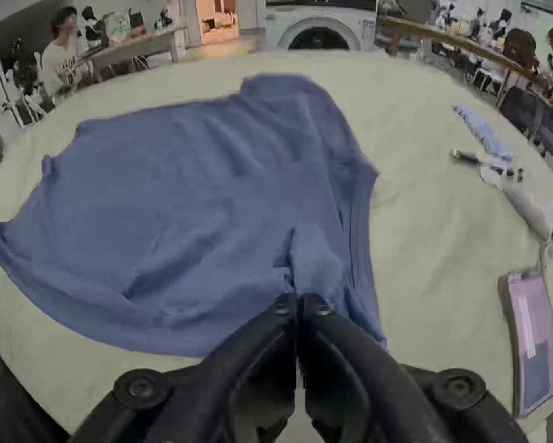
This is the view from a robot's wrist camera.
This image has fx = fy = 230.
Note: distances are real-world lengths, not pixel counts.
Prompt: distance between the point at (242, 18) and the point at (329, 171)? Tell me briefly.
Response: Roughly 6.268m.

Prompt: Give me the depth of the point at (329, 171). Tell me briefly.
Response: Roughly 0.241m from the viewpoint.

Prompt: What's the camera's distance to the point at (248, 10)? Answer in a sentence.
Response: I'd say 3.819m.

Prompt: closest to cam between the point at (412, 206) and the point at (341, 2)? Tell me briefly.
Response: Closer: the point at (412, 206)

